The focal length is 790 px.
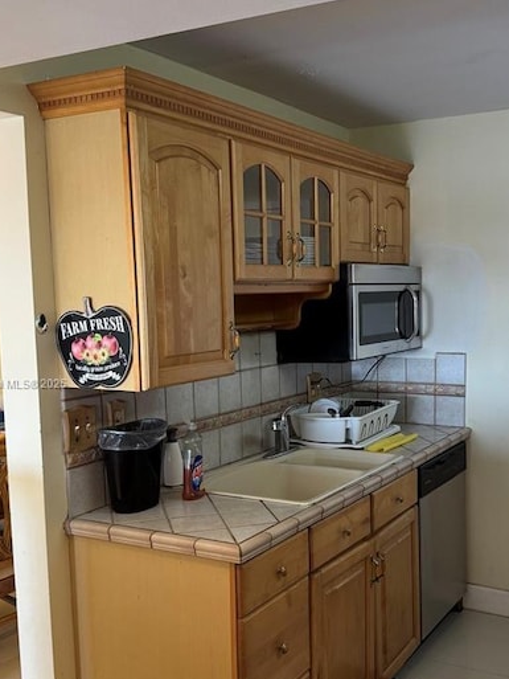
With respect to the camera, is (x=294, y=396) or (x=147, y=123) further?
(x=294, y=396)

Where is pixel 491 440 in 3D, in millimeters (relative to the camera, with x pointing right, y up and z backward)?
(1136, -482, -3678)

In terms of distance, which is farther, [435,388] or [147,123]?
[435,388]

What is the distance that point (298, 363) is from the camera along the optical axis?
3.53m

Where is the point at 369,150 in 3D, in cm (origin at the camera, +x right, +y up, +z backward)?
(56, 92, -384)

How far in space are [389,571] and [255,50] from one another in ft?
6.28

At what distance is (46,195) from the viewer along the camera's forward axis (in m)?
2.34

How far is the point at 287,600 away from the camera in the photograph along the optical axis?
2.27 m

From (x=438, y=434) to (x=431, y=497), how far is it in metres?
0.37

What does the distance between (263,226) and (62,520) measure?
1.16 meters

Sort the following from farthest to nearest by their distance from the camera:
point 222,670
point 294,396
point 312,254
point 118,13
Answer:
point 294,396, point 312,254, point 222,670, point 118,13

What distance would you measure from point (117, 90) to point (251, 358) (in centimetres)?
139

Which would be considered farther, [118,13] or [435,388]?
[435,388]

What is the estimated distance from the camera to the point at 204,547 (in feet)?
6.93

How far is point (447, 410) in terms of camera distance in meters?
3.79

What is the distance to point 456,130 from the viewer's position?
3.71m

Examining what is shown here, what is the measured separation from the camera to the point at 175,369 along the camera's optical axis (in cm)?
232

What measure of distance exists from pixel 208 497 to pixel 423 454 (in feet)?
3.42

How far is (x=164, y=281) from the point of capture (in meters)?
2.27

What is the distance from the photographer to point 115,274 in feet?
7.31

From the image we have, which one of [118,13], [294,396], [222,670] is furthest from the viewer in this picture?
[294,396]

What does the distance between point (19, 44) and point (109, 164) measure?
2.13ft

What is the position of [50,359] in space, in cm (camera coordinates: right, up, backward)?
(-59, -6, -235)
